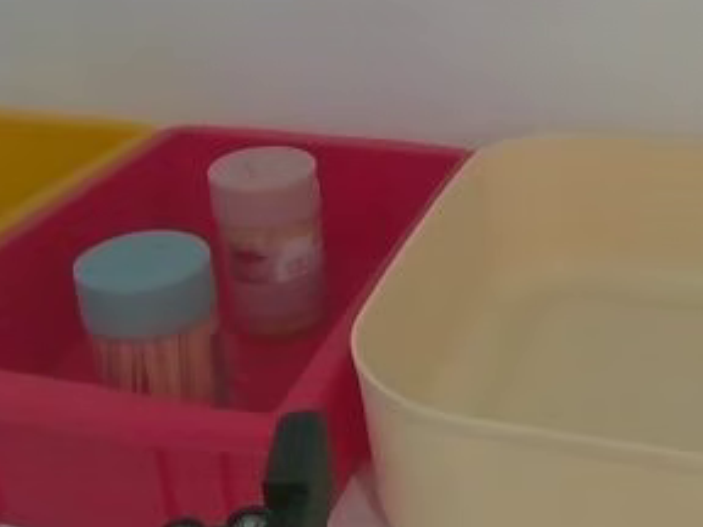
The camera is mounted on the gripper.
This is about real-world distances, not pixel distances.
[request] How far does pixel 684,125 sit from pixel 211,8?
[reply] 28.3 cm
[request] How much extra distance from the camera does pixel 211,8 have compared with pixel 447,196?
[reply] 15.6 cm
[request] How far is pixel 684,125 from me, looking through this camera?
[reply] 48.3 cm
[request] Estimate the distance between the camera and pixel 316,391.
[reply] 32.7 cm
